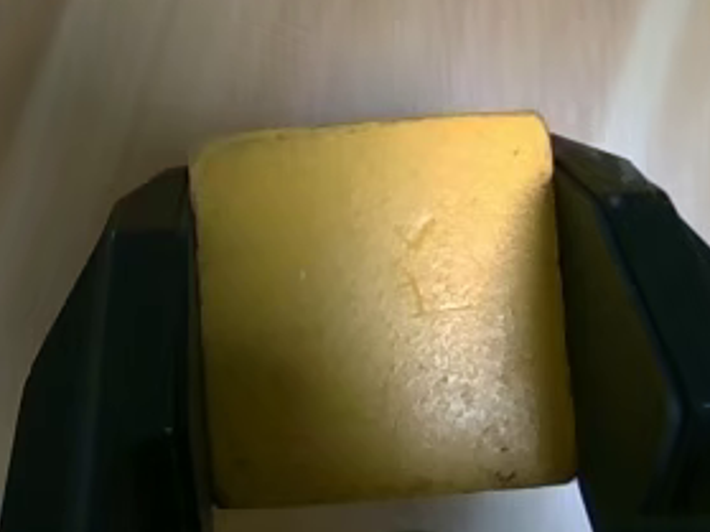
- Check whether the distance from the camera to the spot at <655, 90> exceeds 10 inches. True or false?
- false
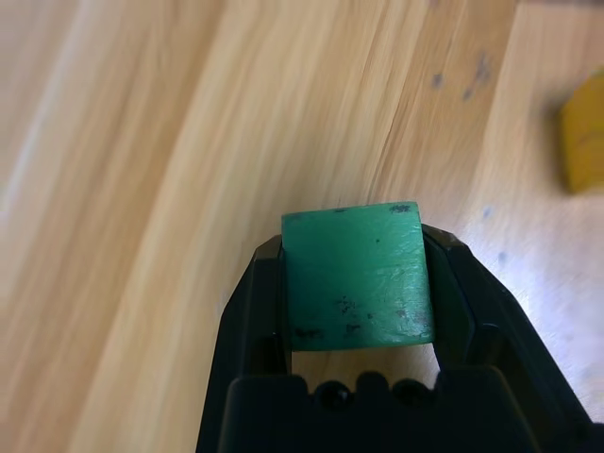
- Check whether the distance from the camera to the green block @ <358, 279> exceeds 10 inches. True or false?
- false
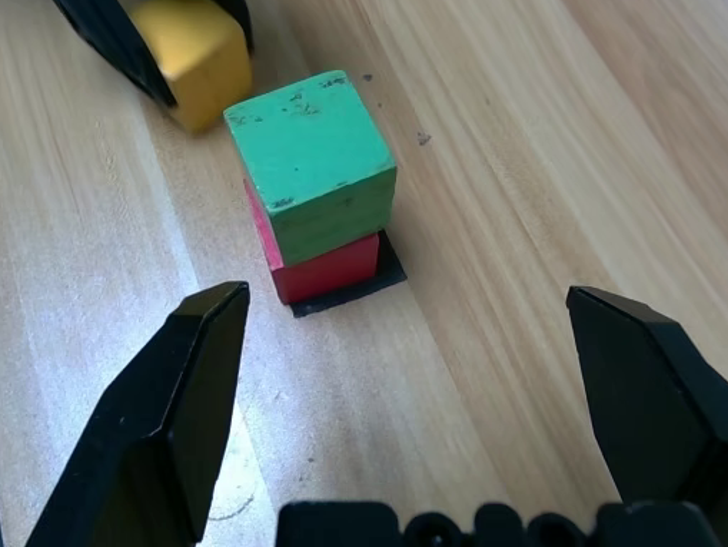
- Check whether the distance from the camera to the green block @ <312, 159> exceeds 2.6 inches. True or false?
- true
